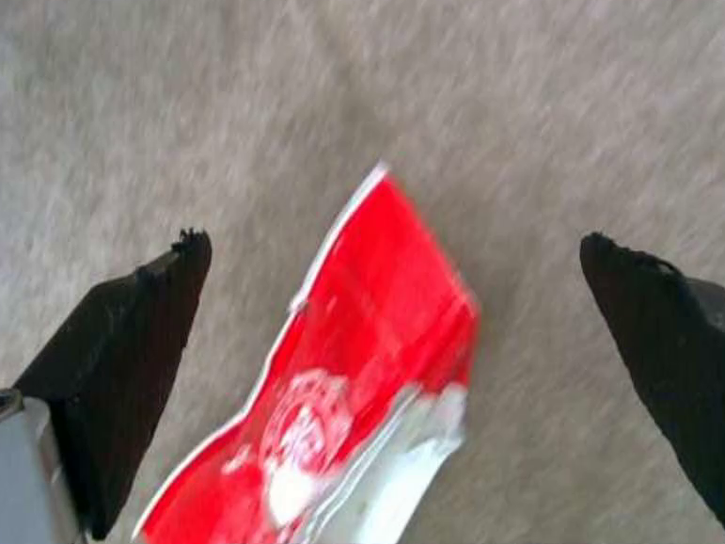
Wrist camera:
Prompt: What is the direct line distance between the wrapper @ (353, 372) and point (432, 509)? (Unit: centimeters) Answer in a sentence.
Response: The straight-line distance between the wrapper @ (353, 372) and point (432, 509) is 6.3 centimeters.

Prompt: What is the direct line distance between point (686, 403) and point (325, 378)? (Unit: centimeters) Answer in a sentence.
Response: The straight-line distance between point (686, 403) and point (325, 378) is 12.1 centimeters.

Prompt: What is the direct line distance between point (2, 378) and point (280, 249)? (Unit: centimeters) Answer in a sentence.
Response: The straight-line distance between point (2, 378) and point (280, 249) is 16.7 centimeters.

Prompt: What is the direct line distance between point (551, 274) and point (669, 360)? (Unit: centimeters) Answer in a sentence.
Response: The straight-line distance between point (551, 274) and point (669, 360) is 11.5 centimeters.

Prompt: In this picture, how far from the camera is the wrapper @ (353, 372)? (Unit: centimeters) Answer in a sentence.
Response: The wrapper @ (353, 372) lies at roughly 17.7 centimeters from the camera.

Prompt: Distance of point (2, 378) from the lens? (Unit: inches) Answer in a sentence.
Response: The z-distance from the camera to point (2, 378) is 9.9 inches.

